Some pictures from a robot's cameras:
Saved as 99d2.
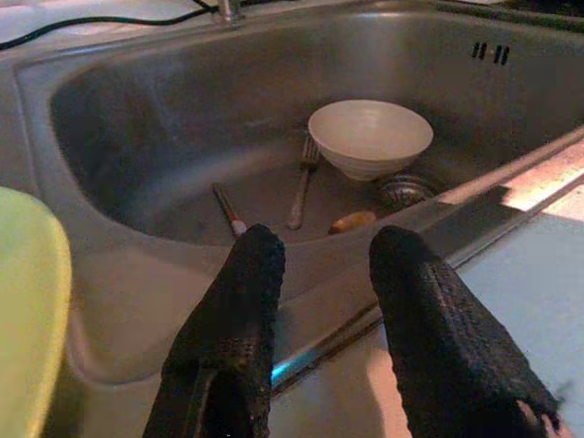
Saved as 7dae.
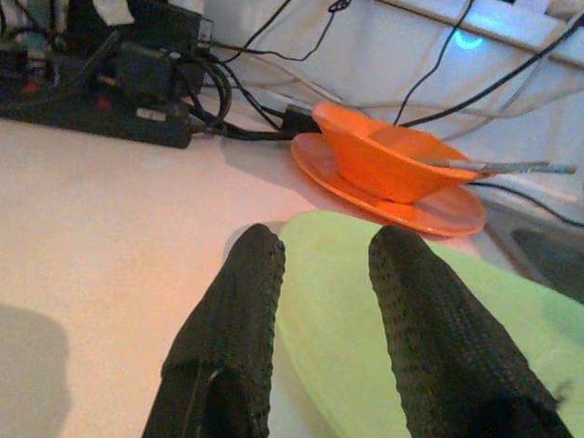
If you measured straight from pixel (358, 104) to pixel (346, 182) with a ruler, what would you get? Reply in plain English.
The distance is about 220 millimeters.
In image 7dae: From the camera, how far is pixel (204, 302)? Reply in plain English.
It's 72 millimeters away.
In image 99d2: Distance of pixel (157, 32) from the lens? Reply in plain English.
Close to 445 millimeters.
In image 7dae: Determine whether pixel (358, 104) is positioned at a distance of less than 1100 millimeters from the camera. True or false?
true
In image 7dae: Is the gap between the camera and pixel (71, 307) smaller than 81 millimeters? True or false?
false
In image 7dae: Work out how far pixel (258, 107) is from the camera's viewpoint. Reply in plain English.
Looks like 550 millimeters.
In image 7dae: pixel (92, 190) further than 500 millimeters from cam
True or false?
false
